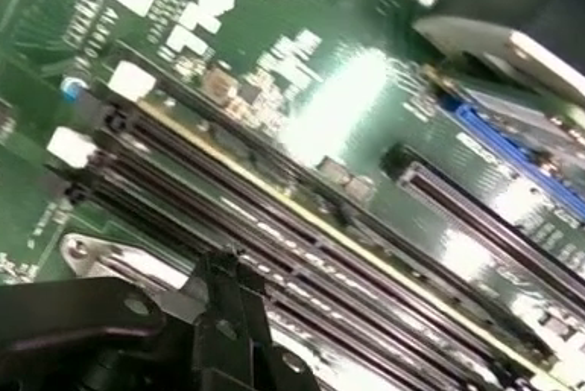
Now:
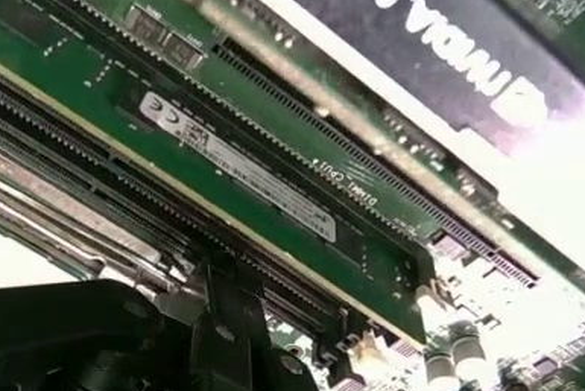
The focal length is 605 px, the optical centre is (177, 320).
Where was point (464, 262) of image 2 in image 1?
[564, 338]
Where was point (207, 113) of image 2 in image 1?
[382, 232]
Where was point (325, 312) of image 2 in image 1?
out of view
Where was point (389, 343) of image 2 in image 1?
out of view
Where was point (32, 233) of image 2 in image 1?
hidden
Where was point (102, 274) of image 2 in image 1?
hidden
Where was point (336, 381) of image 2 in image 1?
out of view
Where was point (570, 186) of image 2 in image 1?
out of view
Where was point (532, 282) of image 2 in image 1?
out of view
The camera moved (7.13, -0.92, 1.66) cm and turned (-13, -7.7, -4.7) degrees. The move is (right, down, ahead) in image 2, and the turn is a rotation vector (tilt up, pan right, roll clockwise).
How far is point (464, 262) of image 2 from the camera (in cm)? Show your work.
Same point in image 1: (564, 338)
Lens distortion: too large to triangulate
Depth ~ 14.3 cm
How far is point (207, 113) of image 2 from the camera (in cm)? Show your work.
Same point in image 1: (382, 232)
Lens distortion: small
With the camera's turn undone = (382, 232) rotated by (13, 7.7, 4.7) degrees = (507, 98)
Disparity in x = 507 - 207 = 300 px
Pixels from centre = 507 - 177 = 330 px
Depth = (focal length * move right - pixels from centre * move ahead) / disparity = (605 * 7.13 - 330 * 1.66) / 300 = (4313.65 - 547.8) / 300 = 3765.85 / 300 = 12.6 cm
